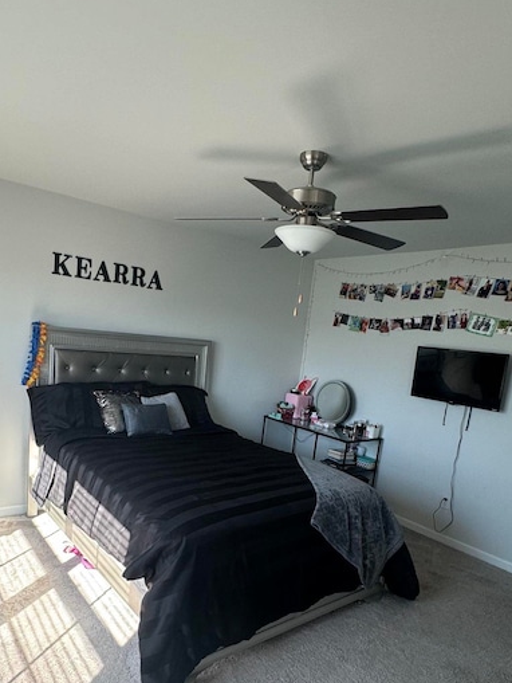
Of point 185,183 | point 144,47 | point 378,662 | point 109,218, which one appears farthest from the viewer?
point 109,218

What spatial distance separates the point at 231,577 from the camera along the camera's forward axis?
1.89m

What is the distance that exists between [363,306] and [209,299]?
59.6 inches

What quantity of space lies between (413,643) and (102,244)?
11.3 ft

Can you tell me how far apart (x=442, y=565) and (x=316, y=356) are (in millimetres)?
2416

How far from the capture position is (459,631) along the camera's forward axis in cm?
242

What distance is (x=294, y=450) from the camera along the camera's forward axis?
15.7 feet

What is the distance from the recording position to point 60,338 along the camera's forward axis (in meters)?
3.42

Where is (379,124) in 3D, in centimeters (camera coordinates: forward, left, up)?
(209, -50, 86)

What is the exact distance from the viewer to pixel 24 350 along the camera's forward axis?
130 inches

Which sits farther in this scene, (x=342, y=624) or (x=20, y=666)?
(x=342, y=624)

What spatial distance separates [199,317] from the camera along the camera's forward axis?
430 centimetres

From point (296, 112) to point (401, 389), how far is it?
2828mm

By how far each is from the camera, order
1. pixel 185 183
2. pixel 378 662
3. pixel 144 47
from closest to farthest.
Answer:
pixel 144 47 < pixel 378 662 < pixel 185 183

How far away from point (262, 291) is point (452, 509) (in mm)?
2661

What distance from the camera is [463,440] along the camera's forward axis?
12.3 feet

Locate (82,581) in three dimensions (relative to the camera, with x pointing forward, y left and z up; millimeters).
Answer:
(2427, 1038, -1438)

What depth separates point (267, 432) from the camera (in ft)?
16.2

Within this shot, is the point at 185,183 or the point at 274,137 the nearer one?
the point at 274,137

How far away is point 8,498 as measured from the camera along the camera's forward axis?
3236mm

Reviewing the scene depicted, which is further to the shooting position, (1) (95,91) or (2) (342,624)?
(2) (342,624)

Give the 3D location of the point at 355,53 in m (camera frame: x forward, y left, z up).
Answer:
(1.67, -0.31, 0.90)

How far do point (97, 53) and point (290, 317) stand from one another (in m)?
3.45
